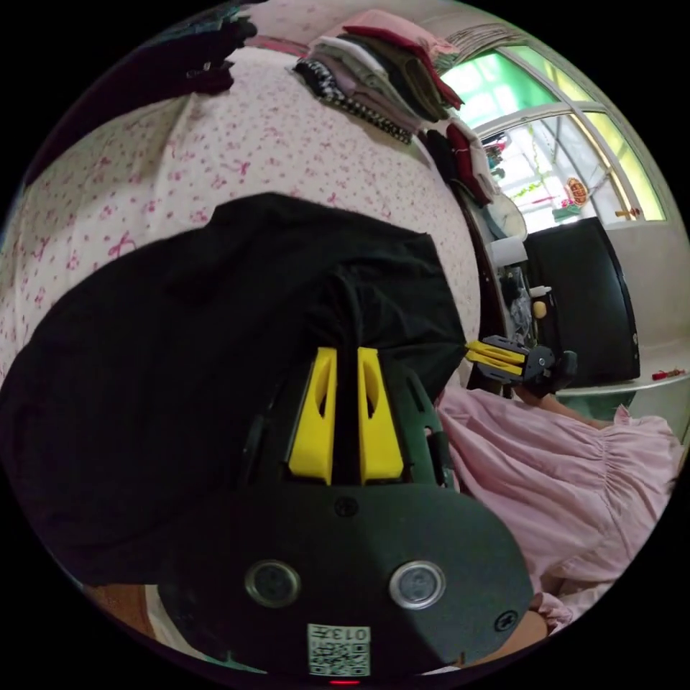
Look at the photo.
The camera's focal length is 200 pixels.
Operator: the depth at point (351, 214)?
Robot: 24.7 cm.
Operator: Say how far point (259, 189) is from point (473, 220).
Robot: 93.4 cm.
Operator: Depth-wise, which is further back, point (192, 407) or point (279, 339)?
Robot: Point (279, 339).
Operator: Point (278, 305) is how far from the camera?
Robot: 18.5 cm.
